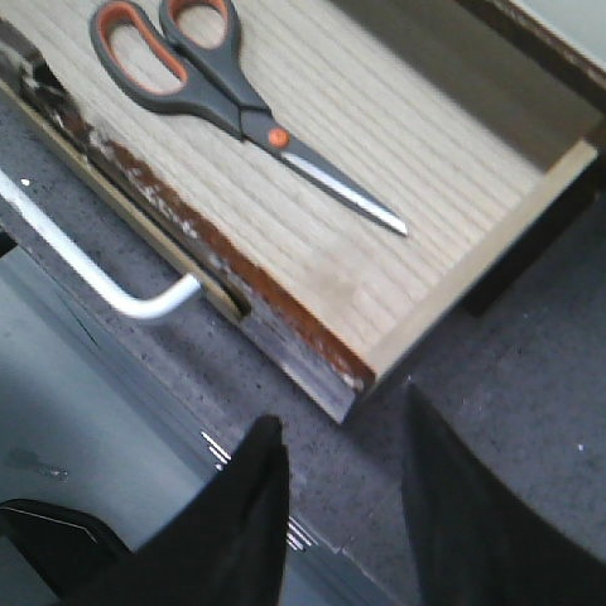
gripper lateral delta to the white bar handle (mm; use signs: + is right): -78
three-part gripper move to the scissors (mm; count right and down and forward as positive): (-65, -52, 227)
the white bar handle along-axis offset from the jaw tips (mm): 125
